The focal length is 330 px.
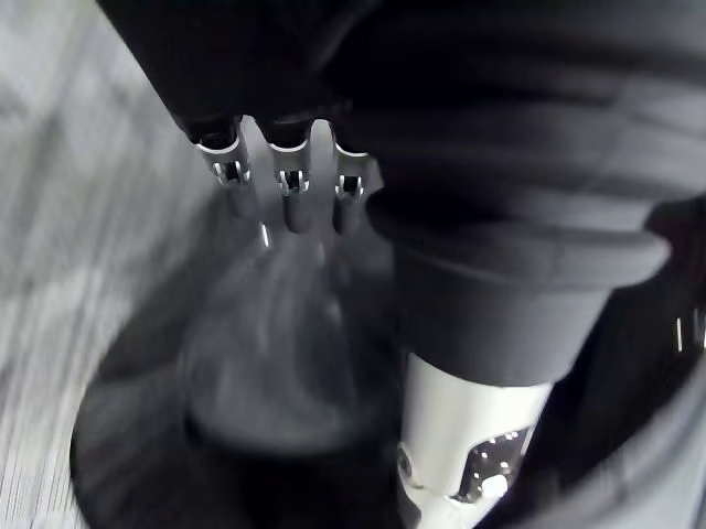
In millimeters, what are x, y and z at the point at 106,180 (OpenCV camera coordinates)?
(-381, -141, 499)

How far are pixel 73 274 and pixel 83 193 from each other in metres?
0.119

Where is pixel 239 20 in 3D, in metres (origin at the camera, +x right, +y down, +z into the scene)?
(-0.023, -0.047, 0.062)

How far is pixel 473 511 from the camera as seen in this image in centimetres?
8.4

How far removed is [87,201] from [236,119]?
1.679 feet

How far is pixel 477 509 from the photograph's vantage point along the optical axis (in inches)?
3.29

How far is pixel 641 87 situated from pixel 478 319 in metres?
0.040

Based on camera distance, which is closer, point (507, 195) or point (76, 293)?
point (507, 195)

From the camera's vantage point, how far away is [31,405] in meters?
0.458

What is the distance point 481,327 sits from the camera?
0.200 feet

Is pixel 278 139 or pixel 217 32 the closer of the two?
pixel 217 32

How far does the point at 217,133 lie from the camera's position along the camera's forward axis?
0.131 m

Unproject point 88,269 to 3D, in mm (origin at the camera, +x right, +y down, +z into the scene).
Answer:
(-402, -8, 492)

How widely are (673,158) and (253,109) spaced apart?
0.283 ft

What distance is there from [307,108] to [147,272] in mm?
569

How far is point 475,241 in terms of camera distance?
54 mm

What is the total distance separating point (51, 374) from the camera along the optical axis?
1.545 feet

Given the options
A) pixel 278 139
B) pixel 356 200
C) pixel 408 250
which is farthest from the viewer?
pixel 356 200

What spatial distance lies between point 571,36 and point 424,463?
8.8 cm

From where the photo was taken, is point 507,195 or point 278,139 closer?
point 507,195

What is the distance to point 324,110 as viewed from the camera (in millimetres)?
81

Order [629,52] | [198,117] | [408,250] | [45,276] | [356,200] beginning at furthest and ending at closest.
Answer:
[45,276], [356,200], [198,117], [408,250], [629,52]

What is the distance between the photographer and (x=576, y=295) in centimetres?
5.8
